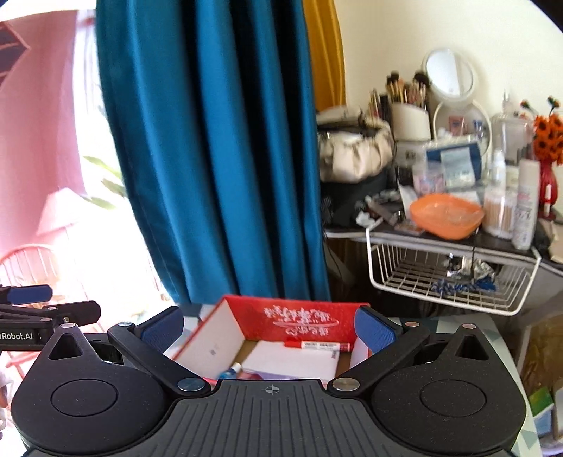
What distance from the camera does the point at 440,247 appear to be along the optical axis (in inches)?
16.54

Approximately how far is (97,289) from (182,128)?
72.0 centimetres

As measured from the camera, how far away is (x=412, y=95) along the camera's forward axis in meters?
0.598

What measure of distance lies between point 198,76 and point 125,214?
0.657 meters

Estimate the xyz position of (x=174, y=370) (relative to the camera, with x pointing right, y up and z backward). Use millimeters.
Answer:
(-25, -33, -61)

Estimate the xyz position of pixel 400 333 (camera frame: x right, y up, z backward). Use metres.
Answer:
(0.048, -0.032, -0.083)

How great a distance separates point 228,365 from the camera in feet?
1.629

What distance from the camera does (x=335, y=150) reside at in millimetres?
500

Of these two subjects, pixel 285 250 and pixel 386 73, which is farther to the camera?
pixel 386 73

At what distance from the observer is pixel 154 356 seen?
0.066 m

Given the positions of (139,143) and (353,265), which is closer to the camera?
(139,143)

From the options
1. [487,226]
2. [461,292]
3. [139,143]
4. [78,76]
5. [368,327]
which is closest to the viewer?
[368,327]

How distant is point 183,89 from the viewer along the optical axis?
407 mm

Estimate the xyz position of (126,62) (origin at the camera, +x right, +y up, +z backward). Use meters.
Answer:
(-0.301, 0.386, -0.390)

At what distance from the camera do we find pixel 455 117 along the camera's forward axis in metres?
0.619

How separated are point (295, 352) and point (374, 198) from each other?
1.264 feet

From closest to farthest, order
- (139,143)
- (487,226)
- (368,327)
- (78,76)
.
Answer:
(368,327)
(487,226)
(139,143)
(78,76)

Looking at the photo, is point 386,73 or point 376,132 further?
point 386,73

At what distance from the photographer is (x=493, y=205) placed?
1.182 feet

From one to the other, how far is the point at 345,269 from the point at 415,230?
473 mm

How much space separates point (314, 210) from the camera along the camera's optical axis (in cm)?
51.0

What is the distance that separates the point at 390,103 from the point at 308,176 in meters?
0.456

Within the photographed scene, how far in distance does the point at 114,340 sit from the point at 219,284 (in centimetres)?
61.0
